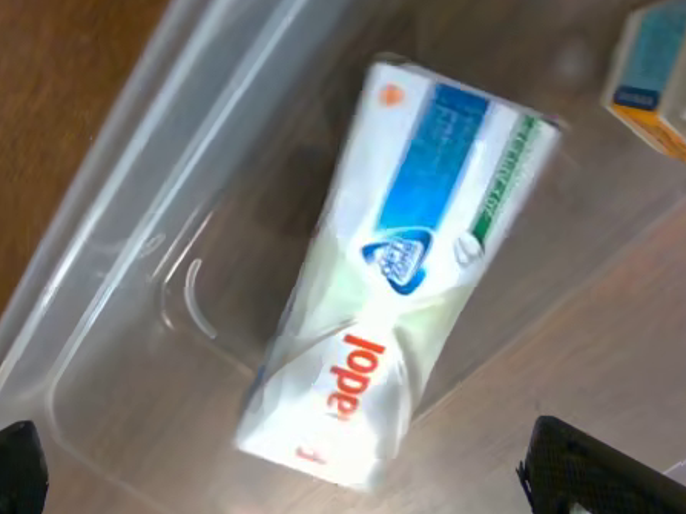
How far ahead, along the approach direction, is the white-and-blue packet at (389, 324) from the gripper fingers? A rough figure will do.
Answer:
4 centimetres
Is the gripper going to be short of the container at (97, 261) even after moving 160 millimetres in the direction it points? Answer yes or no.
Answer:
No
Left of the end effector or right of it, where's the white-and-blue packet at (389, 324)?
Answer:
Right
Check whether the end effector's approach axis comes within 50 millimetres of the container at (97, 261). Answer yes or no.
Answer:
No
